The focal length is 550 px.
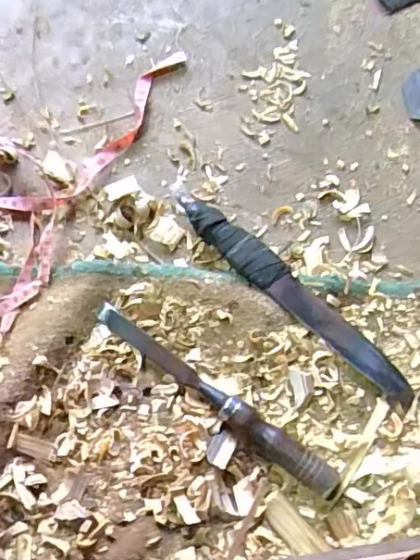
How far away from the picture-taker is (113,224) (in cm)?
51.8

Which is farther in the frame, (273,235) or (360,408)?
(273,235)

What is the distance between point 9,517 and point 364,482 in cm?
28.8

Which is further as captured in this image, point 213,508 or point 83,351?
point 83,351

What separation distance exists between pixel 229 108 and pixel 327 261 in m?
0.188

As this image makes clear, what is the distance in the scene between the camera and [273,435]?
0.437m

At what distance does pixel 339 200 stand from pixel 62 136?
0.278 metres

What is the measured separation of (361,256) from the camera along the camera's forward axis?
51.4cm

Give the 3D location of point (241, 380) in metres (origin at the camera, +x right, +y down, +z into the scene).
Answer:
(0.028, 0.087, 0.469)

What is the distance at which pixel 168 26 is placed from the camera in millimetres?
597

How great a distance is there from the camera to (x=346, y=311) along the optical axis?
491mm

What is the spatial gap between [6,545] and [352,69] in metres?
0.552

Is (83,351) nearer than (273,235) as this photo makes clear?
Yes

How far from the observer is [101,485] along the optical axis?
44.2 centimetres

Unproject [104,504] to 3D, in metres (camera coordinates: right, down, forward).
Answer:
(-0.086, 0.182, 0.438)

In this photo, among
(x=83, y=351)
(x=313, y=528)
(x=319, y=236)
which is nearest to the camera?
(x=313, y=528)

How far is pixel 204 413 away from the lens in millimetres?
457

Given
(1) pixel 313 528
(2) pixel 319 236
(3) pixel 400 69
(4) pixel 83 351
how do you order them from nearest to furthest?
(1) pixel 313 528 → (4) pixel 83 351 → (2) pixel 319 236 → (3) pixel 400 69

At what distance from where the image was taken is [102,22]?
599mm

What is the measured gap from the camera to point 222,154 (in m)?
0.548

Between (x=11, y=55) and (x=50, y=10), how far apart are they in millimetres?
68

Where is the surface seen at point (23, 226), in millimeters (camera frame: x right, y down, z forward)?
(-174, -50, 518)
